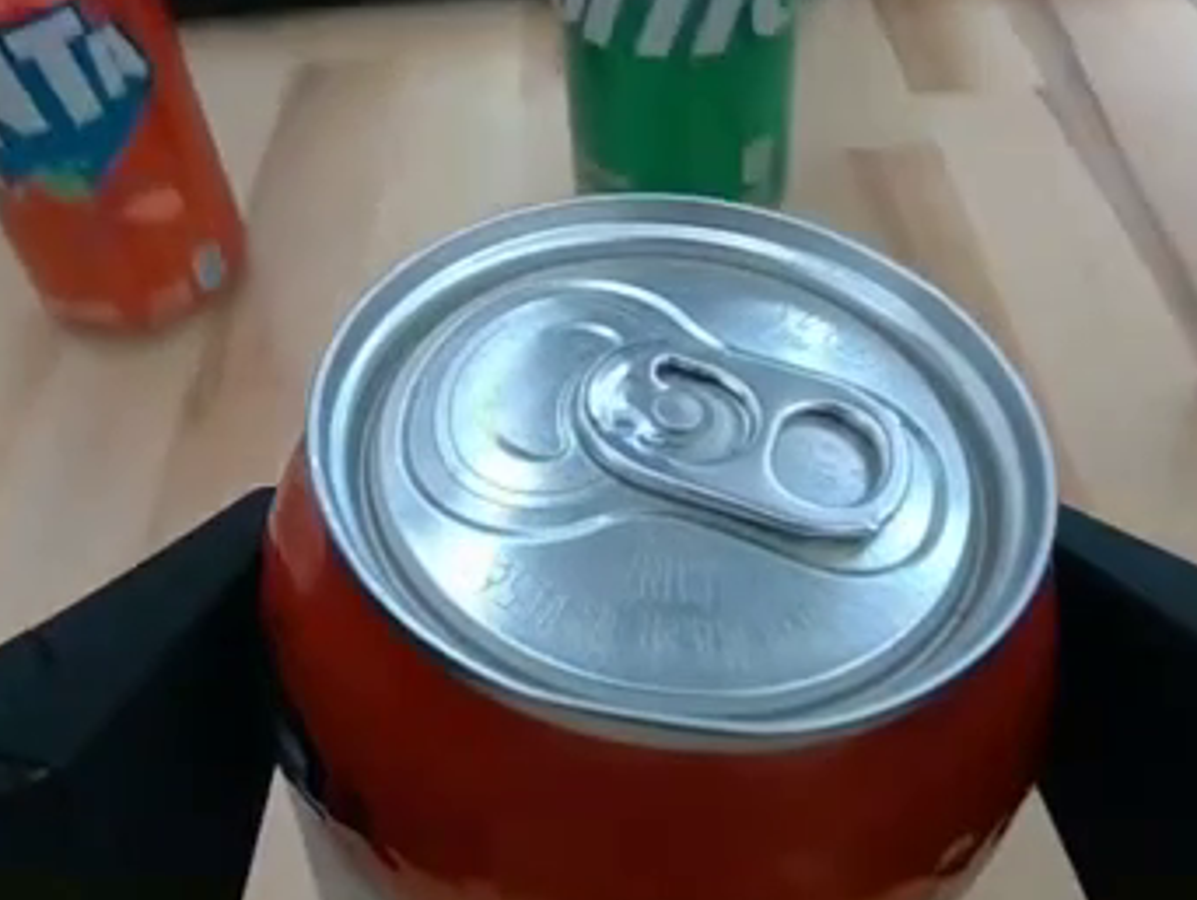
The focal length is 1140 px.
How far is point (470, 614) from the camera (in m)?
0.074
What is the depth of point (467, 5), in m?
0.477
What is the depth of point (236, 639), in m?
0.084
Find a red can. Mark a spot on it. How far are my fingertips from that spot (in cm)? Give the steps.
Where the fingertips would meet: at (659, 535), depth ≈ 10.9 cm
Red can: at (663, 604), depth ≈ 7.5 cm
Ahead = object depth - fingertip depth = 7.5 - 10.9 = -3.4 cm
Right of the fingertips ≈ -0.3 cm
Down from the fingertips ≈ -0.1 cm
Total distance = √(ahead² + right² + down²) = √((-3.4)² + (-0.3)² + (-0.1)²) = 3.4 cm
